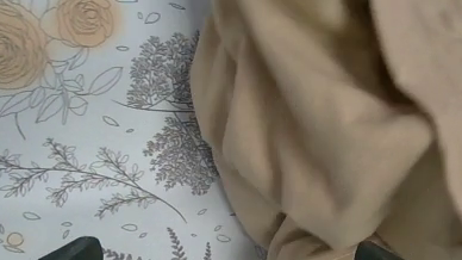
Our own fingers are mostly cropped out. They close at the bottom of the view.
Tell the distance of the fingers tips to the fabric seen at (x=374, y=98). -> 9.4 cm
